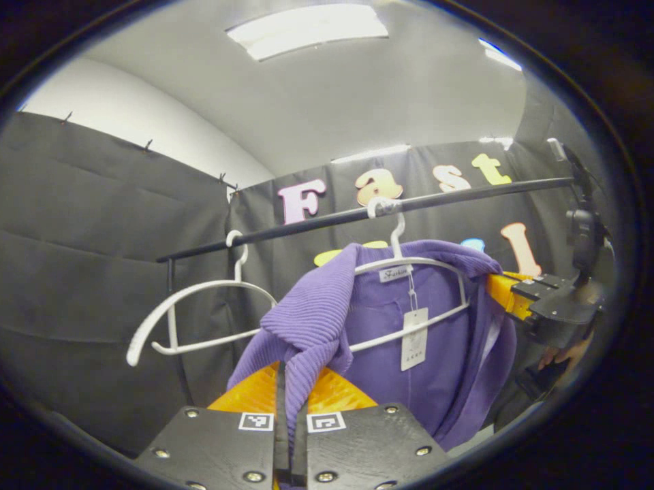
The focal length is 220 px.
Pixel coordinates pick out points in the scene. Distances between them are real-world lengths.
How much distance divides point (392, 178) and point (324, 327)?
3.778ft

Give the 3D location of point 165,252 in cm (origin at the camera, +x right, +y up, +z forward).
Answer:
(-79.4, -4.4, 86.8)

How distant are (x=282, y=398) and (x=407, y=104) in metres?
2.58

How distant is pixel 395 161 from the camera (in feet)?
3.77

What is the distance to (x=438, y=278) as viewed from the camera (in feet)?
0.91

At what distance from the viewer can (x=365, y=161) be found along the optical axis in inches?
47.93

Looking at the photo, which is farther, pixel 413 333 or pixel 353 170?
pixel 353 170

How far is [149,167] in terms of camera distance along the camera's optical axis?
865mm

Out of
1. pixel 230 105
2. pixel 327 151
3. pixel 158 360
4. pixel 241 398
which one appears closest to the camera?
pixel 241 398

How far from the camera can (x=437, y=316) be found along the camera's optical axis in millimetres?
260

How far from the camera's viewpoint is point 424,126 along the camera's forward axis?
202.4 centimetres

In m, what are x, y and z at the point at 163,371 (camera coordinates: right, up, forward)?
(-0.720, -0.688, 0.628)

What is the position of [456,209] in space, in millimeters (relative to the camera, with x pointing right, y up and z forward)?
(592, 177, 845)

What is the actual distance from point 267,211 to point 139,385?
1330mm

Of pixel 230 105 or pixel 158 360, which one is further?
pixel 230 105

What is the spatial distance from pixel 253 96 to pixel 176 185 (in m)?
1.39

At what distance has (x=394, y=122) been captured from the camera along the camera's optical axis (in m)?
2.04

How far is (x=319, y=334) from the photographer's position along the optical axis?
12.6 cm

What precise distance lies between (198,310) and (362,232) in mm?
947

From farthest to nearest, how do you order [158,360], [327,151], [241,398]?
[327,151] > [158,360] > [241,398]

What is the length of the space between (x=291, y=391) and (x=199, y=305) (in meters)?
1.11

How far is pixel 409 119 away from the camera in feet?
6.42

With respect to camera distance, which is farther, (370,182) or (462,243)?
(370,182)
